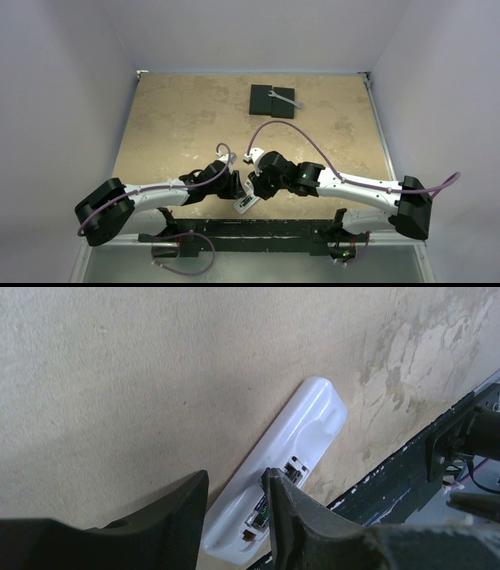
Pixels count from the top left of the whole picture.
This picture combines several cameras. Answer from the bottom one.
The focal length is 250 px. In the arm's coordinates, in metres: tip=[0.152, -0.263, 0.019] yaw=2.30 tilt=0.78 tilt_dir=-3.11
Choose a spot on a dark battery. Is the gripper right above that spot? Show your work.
Dark battery: pixel (258, 508)
Where the gripper would land: (229, 464)
Error right in the picture ≈ 0.012 m
Error up in the picture ≈ -0.027 m
Picture right, in the arm's axes = (cos(yaw), sin(yaw)) = (cos(2.30), sin(2.30)) = (-0.666, 0.746)
Picture up, in the arm's axes = (-sin(yaw), cos(yaw)) = (-0.746, -0.666)
Move = error right · picture right + error up · picture up = 0.012 · (-0.666, 0.746) + (-0.027) · (-0.746, -0.666) = (0.012, 0.027) m
Goal = tip + move = (0.152, -0.263) + (0.012, 0.027) = (0.164, -0.236) m
Distance to move = √(0.012² + 0.027²) = 0.030 m
Lined up (within 0.02 m)? 0.030 ≥ 0.02, so no
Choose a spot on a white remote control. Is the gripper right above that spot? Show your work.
White remote control: pixel (295, 440)
Where the gripper would land: (229, 464)
Error right in the picture ≈ 0.041 m
Error up in the picture ≈ 0.013 m
Picture right, in the arm's axes = (cos(yaw), sin(yaw)) = (cos(2.30), sin(2.30)) = (-0.666, 0.746)
Picture up, in the arm's axes = (-sin(yaw), cos(yaw)) = (-0.746, -0.666)
Move = error right · picture right + error up · picture up = 0.041 · (-0.666, 0.746) + 0.013 · (-0.746, -0.666) = (-0.037, 0.022) m
Goal = tip + move = (0.152, -0.263) + (-0.037, 0.022) = (0.115, -0.241) m
Distance to move = √((-0.037)² + 0.022²) = 0.043 m
Lined up (within 0.02 m)? 0.043 ≥ 0.02, so no
